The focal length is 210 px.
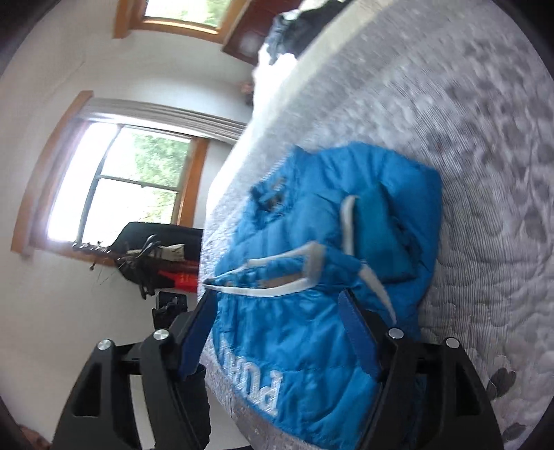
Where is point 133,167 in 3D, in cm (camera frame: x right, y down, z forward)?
(-143.4, -68.9, 170.1)

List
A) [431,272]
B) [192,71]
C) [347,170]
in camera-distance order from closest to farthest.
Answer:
[431,272] → [347,170] → [192,71]

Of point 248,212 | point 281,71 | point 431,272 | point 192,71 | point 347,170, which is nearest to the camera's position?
point 431,272

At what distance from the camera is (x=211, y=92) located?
2.203 meters

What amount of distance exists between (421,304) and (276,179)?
0.982 ft

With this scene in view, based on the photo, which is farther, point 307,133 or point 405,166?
point 307,133

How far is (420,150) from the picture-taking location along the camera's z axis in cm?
14.6

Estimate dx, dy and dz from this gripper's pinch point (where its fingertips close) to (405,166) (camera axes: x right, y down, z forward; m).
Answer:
(0.101, -0.092, 0.010)

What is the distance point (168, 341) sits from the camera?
6.6cm

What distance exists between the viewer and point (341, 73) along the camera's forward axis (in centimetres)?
24.8

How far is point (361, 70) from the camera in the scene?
0.211m

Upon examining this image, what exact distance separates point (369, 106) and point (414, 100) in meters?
0.064

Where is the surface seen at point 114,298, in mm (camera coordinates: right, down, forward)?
(-1280, 495, 1271)

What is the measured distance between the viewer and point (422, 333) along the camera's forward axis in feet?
0.408

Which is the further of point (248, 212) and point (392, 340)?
point (248, 212)

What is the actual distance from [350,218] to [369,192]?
0.083 feet

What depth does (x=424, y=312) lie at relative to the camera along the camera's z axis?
128mm

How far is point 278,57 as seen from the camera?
1454mm

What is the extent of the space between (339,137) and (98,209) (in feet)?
6.823

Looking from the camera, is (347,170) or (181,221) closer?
(347,170)

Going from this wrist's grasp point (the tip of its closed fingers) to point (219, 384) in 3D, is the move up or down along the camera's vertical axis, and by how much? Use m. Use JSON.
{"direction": "down", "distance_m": 0.435}

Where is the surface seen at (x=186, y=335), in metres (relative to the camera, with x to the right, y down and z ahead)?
(-0.035, 0.039, 0.072)

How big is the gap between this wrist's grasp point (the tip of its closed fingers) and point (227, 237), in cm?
50.9

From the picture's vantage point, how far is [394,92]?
0.548ft

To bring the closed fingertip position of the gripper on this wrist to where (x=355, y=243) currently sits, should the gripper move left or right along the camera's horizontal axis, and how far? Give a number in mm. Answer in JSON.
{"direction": "right", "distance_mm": 59}

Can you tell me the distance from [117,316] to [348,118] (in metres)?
1.848

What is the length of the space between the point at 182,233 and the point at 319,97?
1405mm
